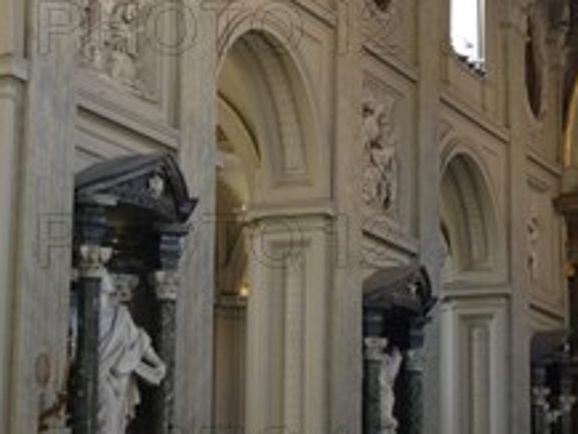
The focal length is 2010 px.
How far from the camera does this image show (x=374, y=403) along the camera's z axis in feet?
68.5

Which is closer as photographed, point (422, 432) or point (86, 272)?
point (86, 272)

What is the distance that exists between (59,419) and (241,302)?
10.6 metres

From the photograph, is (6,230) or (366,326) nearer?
(6,230)

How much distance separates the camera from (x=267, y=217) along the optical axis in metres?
20.7

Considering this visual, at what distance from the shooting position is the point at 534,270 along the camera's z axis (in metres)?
27.2

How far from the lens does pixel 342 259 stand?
2051 centimetres

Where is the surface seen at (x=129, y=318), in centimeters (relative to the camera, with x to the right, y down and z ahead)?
(-130, 82, 1636)

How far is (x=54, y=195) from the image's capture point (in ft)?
50.0

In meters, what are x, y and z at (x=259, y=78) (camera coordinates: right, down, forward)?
(-0.30, -1.40, 20.24)

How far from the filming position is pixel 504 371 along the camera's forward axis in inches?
1007

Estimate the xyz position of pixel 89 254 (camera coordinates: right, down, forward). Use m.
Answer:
(-1.55, 0.29, 15.57)

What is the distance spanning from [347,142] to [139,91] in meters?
4.41

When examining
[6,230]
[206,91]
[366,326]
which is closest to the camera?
[6,230]

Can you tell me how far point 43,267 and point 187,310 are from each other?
241 cm

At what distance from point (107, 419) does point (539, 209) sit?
1266 centimetres

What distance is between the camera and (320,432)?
19.9 metres

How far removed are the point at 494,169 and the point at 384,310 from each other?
5141mm

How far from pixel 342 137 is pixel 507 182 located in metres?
5.86

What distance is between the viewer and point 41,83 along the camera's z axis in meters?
15.2

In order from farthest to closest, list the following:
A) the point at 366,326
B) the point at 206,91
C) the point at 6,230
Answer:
the point at 366,326 → the point at 206,91 → the point at 6,230

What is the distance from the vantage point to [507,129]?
2618cm

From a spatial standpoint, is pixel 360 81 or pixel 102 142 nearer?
pixel 102 142
